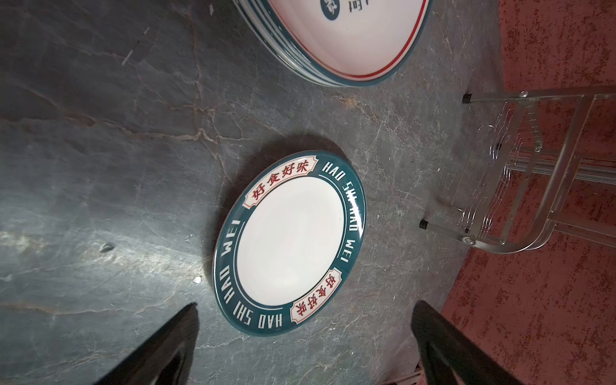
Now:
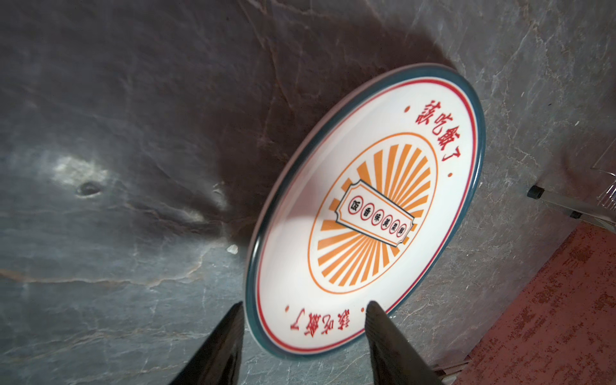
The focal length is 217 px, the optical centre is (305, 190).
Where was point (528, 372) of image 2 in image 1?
hidden
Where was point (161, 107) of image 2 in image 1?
[156, 196]
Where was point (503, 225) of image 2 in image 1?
[408, 244]
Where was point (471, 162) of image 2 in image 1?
[359, 205]
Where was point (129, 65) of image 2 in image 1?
[140, 178]
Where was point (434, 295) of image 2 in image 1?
[365, 306]
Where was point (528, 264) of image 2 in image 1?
[444, 273]
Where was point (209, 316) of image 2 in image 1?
hidden
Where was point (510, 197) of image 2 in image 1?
[406, 223]
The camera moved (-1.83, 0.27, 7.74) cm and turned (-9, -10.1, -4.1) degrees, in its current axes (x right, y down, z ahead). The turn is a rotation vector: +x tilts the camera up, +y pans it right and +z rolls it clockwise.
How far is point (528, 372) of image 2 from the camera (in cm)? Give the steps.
Same point in image 1: hidden, so can't triangulate
Depth by eye ~ 55.9 cm
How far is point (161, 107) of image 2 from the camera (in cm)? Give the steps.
Same point in image 1: (156, 196)
Lens distortion: small
With the camera's turn undone = (156, 196) rotated by (9, 10.1, 4.1) degrees = (207, 154)
Shift in y = 154 - 107 = 47 px
Pixels from centre = 154 - 190 = -36 px
Depth = (focal length * move down - pixels from centre * move ahead) / shift = (217 * 0.27 - (-36) * 7.74) / 47 = (58.59 - (-278.64)) / 47 = 337.23 / 47 = 7.2 cm
